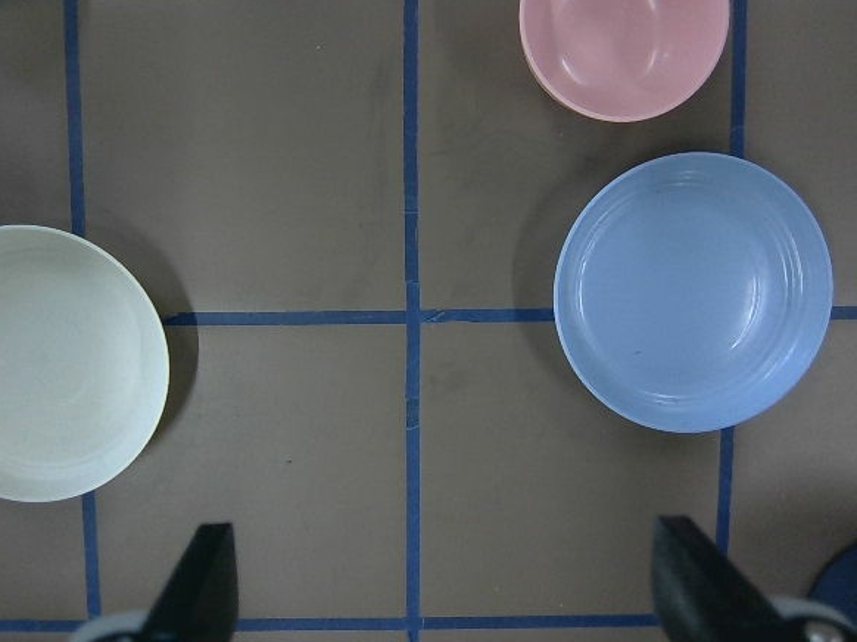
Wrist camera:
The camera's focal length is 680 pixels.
Question: What is the distance that the fingertips are from the blue plate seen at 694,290?
Answer: Roughly 16.2 inches

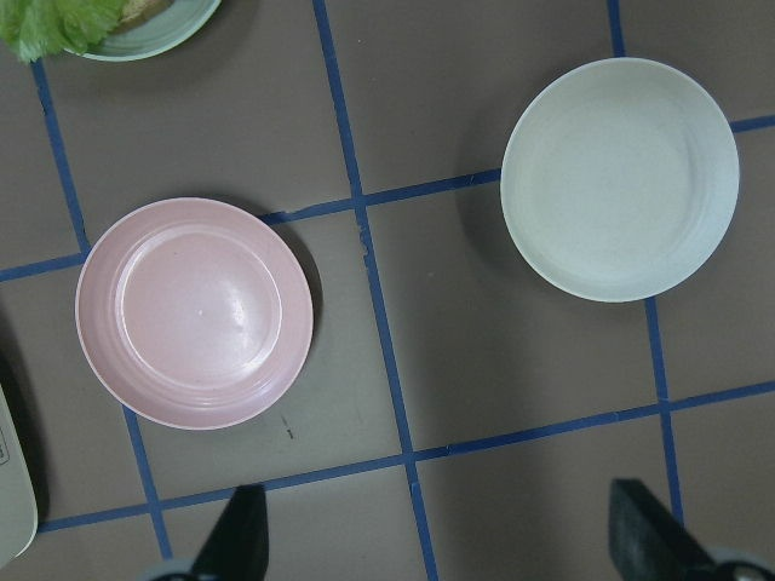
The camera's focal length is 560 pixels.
Question: What is the distance that the fingertips are from the cream plate seen at 620,178?
Answer: Roughly 16.1 inches

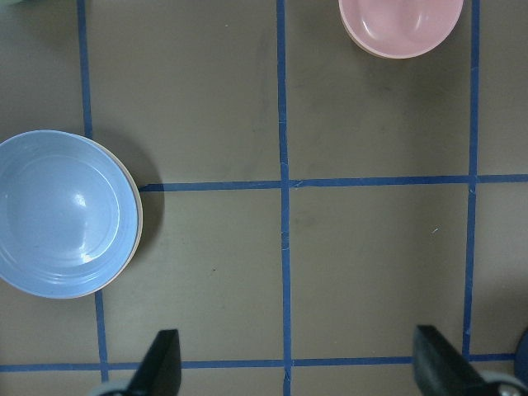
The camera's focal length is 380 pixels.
Question: What is the distance that the fingertips are from the blue plate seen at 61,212?
Answer: Roughly 16.9 inches

